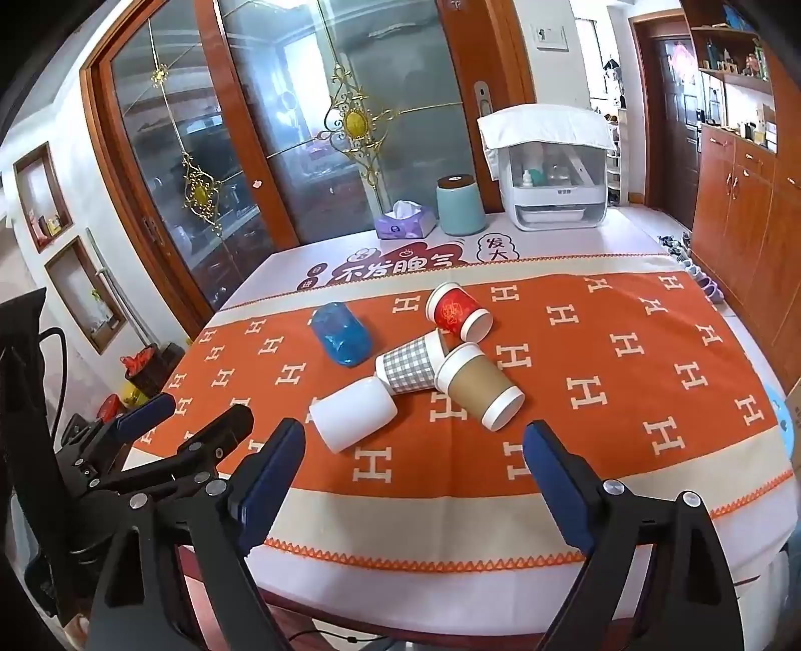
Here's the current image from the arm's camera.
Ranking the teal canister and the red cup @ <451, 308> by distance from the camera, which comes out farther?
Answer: the teal canister
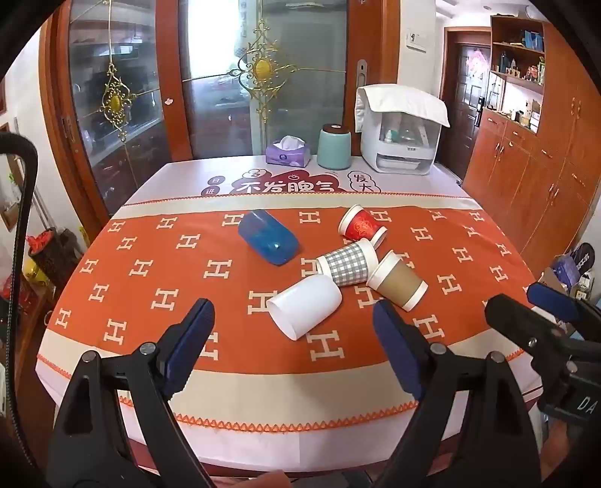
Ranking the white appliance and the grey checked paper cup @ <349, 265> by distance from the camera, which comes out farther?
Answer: the white appliance
